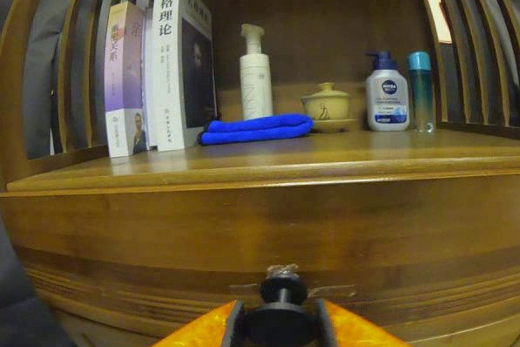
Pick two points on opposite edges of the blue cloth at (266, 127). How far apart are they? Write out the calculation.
Physical size ≈ 13.0 cm
Edge pixels: (203, 133), (311, 124)
Apparent size = sqrt((311 - 203)^2 + (133 - 124)^2) = 108 px
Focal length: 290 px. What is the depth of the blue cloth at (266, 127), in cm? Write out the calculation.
Depth = focal length * physical size / apparent size = 290 * 13.0 / 108 = 34.9 cm
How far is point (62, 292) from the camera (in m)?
0.184
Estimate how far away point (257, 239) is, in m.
0.157
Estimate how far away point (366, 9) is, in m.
0.405
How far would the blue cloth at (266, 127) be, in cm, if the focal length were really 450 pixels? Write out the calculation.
Depth = focal length * physical size / apparent size = 450 * 13.0 / 108 = 54.2 cm
